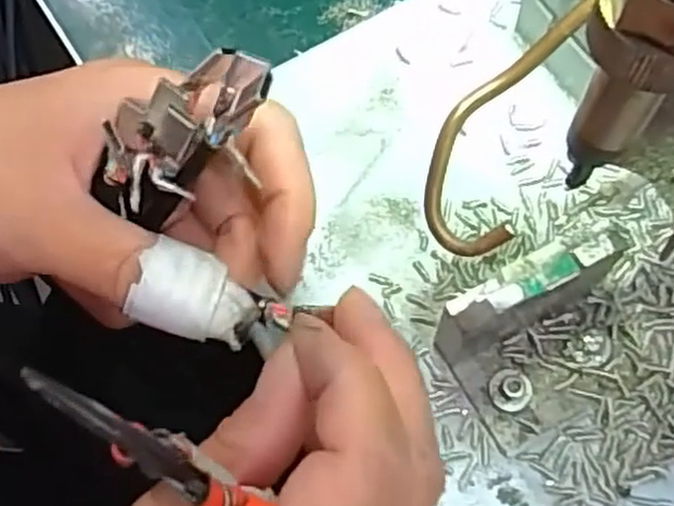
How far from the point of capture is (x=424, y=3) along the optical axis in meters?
0.275

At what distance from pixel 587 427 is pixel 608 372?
1.7 cm

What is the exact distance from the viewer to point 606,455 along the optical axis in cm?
21.3

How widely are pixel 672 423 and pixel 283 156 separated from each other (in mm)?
136

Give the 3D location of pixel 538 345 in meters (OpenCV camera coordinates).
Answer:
(0.060, 0.028, 0.223)

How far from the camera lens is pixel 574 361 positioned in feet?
0.721

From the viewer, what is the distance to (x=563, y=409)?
0.218m

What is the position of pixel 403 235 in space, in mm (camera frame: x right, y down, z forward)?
(21, -5, 243)

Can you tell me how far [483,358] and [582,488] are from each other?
0.045 metres

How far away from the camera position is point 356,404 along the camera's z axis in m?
0.144

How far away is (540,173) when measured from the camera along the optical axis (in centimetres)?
24.8

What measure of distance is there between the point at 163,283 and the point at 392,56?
140 mm

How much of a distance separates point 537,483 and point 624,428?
30 mm

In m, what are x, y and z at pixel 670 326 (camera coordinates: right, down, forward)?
(0.099, 0.022, 0.224)

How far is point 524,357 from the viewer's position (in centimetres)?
22.2

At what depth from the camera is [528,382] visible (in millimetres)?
219

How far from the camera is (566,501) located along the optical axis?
209mm
